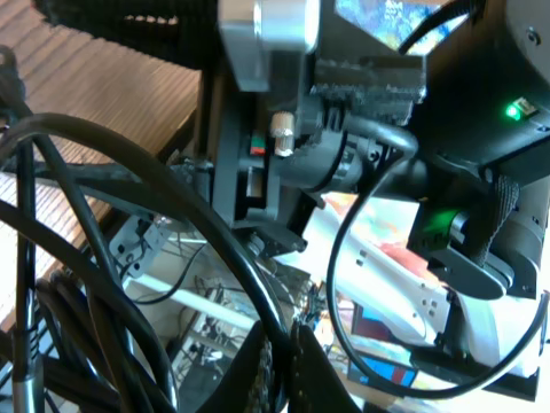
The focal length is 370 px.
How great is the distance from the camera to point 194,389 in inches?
97.06

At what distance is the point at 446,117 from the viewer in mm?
151

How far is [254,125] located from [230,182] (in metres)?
0.024

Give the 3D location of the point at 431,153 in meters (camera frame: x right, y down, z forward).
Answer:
(0.072, -0.024, 0.168)

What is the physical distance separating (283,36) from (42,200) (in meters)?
0.281

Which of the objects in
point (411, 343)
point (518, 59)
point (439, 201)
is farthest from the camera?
point (411, 343)

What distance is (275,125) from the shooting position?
107 millimetres

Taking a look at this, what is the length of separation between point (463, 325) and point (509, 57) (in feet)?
1.048

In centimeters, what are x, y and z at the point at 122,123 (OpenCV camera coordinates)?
(-13.9, -7.6, 34.4)

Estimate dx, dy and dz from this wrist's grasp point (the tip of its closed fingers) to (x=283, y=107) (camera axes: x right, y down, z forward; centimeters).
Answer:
(0.0, -6.1, 0.8)

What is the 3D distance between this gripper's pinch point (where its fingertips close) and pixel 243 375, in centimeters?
3.2

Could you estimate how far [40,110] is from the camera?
0.896 feet

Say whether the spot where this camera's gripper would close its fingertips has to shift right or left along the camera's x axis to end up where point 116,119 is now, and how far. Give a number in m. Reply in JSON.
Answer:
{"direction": "left", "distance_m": 0.144}

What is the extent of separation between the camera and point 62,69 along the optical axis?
0.279m

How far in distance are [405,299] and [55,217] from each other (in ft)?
1.080

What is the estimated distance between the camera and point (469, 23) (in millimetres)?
135

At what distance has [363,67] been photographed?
9.6 centimetres

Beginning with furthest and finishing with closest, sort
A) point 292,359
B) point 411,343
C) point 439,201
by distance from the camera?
point 411,343, point 439,201, point 292,359

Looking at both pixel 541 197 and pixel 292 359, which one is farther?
pixel 541 197

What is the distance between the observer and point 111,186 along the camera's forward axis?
144 millimetres

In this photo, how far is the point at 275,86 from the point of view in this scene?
0.326 ft

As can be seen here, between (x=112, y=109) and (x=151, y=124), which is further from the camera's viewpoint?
(x=151, y=124)

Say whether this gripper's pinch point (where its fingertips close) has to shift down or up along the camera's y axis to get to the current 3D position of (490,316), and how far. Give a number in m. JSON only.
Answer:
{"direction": "down", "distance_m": 0.055}

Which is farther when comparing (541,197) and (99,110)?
(99,110)

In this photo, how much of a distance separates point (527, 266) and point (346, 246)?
0.168 metres

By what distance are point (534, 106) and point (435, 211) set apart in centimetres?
8.5

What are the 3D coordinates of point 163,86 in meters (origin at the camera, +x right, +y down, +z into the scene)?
(-0.113, -0.121, 0.379)
